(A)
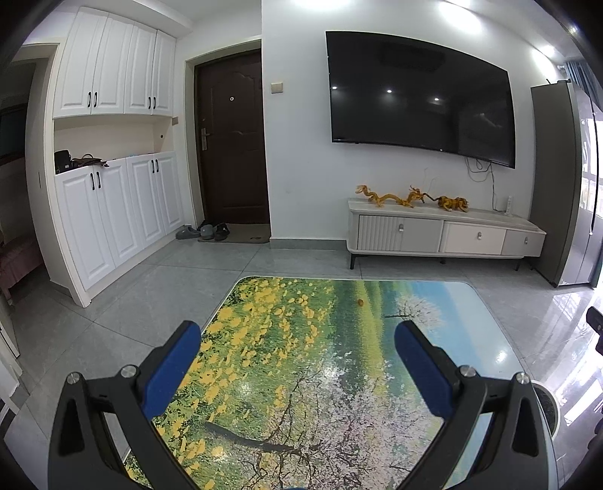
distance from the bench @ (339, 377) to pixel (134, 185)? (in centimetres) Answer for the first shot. 207 centimetres
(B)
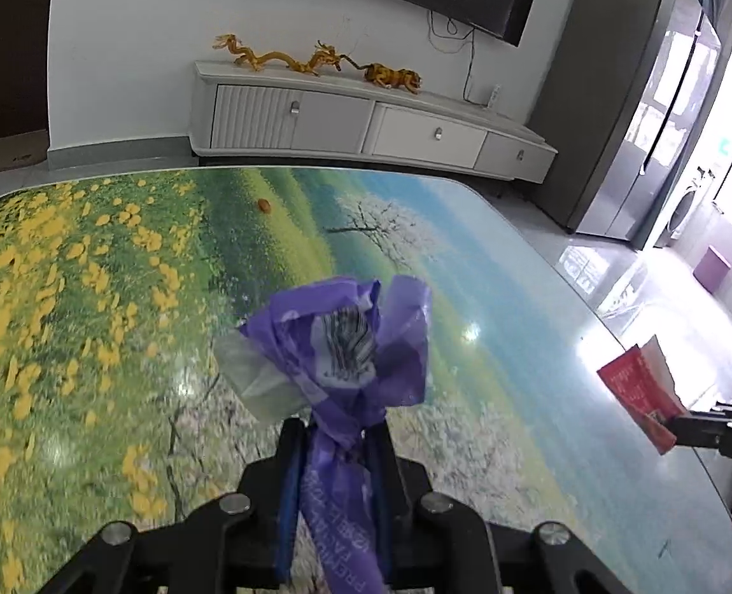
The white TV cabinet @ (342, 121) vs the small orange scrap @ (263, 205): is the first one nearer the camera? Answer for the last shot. No
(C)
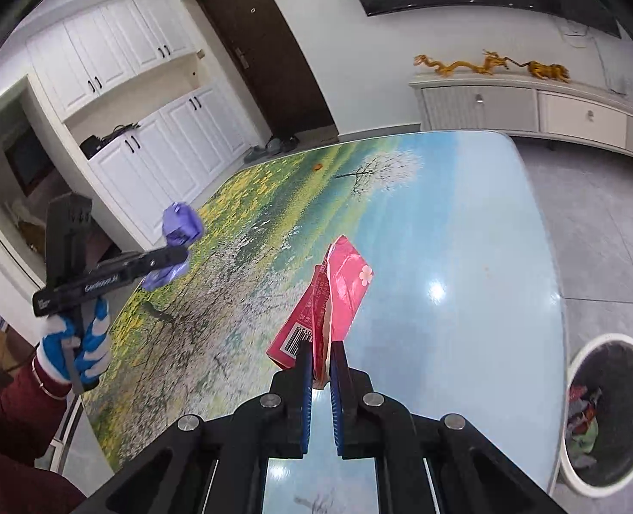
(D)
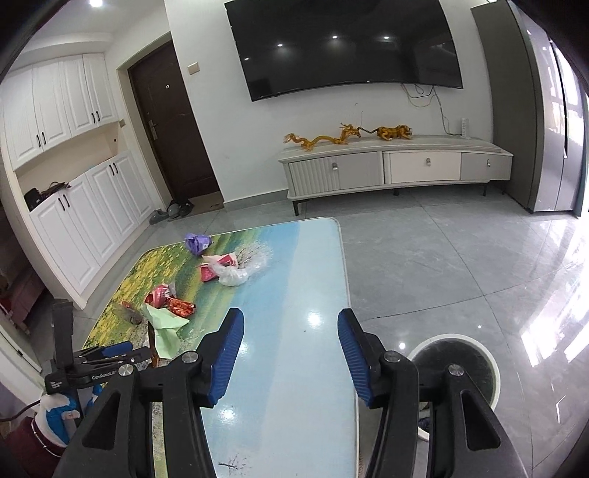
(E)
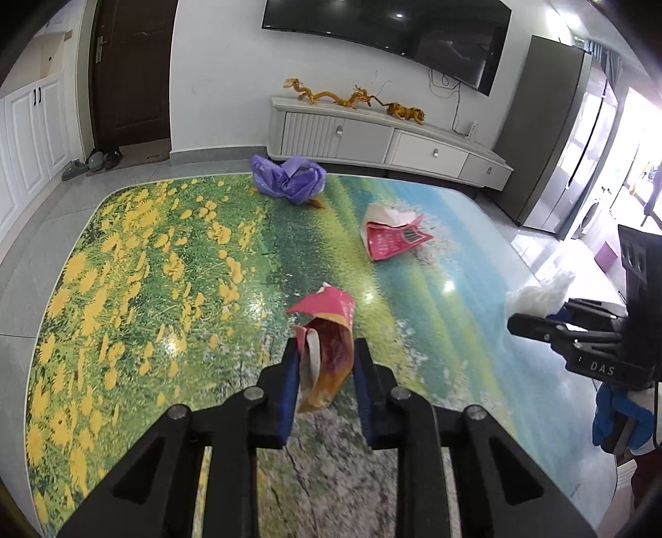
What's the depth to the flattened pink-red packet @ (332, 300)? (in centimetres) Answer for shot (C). 12 centimetres
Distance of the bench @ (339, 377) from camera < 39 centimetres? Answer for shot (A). Yes
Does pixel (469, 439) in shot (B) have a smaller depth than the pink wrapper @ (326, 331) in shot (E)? No
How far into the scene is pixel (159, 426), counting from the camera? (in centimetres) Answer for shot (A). 20 centimetres
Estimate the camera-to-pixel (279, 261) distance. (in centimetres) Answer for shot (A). 168 centimetres
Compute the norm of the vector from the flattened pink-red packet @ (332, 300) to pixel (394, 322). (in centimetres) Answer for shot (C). 8 centimetres
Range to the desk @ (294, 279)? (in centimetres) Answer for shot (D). 37 centimetres
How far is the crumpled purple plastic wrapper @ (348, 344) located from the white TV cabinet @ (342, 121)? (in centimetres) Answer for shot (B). 140 centimetres
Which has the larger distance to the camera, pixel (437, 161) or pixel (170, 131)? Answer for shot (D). Pixel (170, 131)
